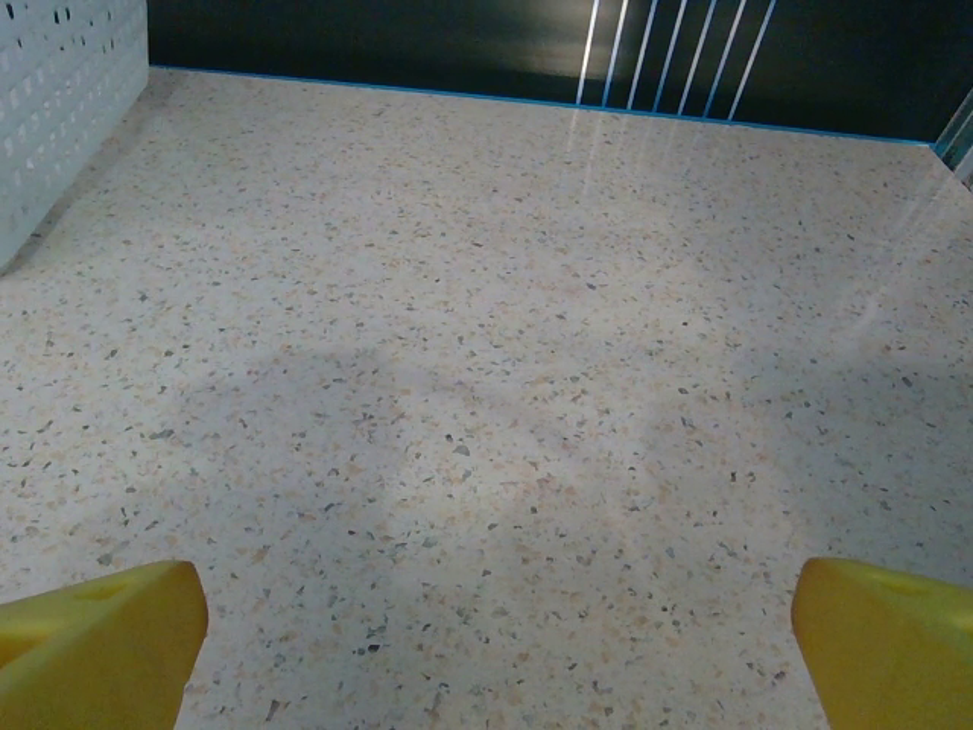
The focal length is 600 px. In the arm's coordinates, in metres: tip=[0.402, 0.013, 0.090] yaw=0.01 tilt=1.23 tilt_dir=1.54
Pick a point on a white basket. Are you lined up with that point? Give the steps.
White basket: at (72, 53)
Spot straight below the gripper: (468, 724)
Error right in the picture ≈ -0.188 m
Error up in the picture ≈ 0.249 m
Picture right, in the arm's axes = (cos(yaw), sin(yaw)) = (cos(0.01), sin(0.01)) = (1.000, 0.010)
Picture up, in the arm's axes = (-sin(yaw), cos(yaw)) = (-0.010, 1.000)
Move = error right * picture right + error up * picture up = -0.188 * (1.000, 0.010) + 0.249 * (-0.010, 1.000) = (-0.190, 0.247) m
New position = tip + move = (0.402, 0.013) + (-0.190, 0.247) = (0.212, 0.260) m
Distance to move = sqrt((-0.190)^2 + 0.247^2) = 0.312 m
Lined up (within 0.02 m)? 0.312 >= 0.02, so no
